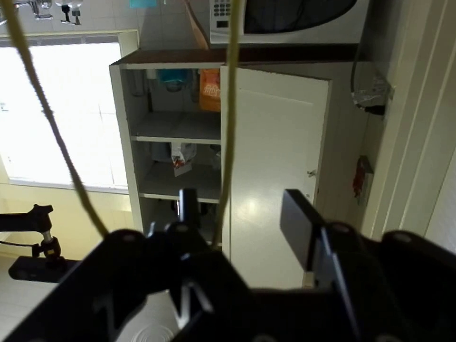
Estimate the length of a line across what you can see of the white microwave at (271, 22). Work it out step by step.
Physical size ≈ 44.7 cm
Endpoints: (210, 22), (364, 22)
Apparent size = 364 − 210 = 154 px
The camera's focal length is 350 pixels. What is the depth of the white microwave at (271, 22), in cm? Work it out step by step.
Depth = focal length × physical size / apparent size = 350 × 44.7 / 154 = 101.6 cm
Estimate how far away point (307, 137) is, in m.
1.078
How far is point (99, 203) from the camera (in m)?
2.225
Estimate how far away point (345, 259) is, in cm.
10.0
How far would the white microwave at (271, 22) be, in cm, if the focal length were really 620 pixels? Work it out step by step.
Depth = focal length × physical size / apparent size = 620 × 44.7 / 154 = 180.0 cm
